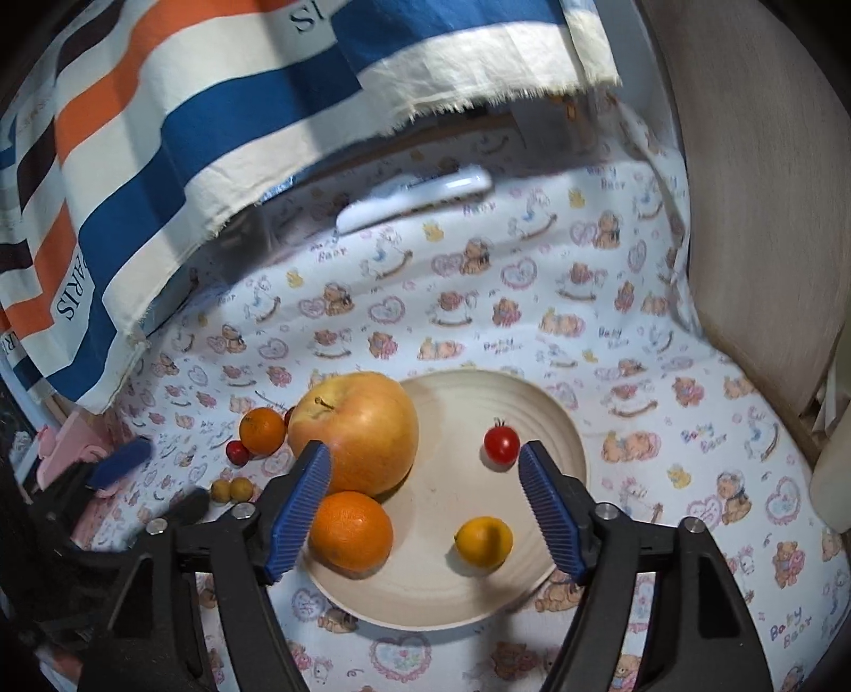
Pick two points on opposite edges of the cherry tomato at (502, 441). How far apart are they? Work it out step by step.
Physical size: about 2.5 cm
Endpoints: (494, 462), (509, 426)
Apparent size = sqrt((509 - 494)^2 + (462 - 426)^2) = 39 px
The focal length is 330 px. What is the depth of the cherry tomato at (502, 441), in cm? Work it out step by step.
Depth = focal length * physical size / apparent size = 330 * 2.5 / 39 = 21.2 cm
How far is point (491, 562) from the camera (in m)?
0.141
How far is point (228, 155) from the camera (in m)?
0.174
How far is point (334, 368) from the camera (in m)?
0.355
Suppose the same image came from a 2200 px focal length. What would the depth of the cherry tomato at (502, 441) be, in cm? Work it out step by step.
Depth = focal length * physical size / apparent size = 2200 * 2.5 / 39 = 141.0 cm
